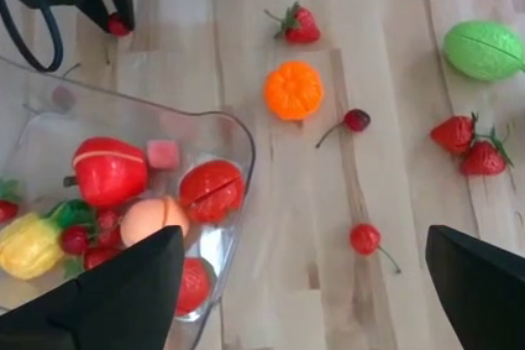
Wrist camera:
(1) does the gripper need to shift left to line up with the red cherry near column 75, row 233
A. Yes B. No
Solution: A. Yes
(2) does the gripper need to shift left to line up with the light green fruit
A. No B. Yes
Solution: A. No
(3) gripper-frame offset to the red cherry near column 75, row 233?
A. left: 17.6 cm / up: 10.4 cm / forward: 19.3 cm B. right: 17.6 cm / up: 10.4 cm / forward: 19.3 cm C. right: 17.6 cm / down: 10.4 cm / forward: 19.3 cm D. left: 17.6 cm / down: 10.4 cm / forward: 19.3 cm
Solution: D. left: 17.6 cm / down: 10.4 cm / forward: 19.3 cm
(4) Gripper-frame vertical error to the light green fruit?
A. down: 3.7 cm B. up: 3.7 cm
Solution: B. up: 3.7 cm
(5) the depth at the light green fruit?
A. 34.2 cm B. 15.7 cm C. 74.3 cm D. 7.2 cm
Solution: A. 34.2 cm
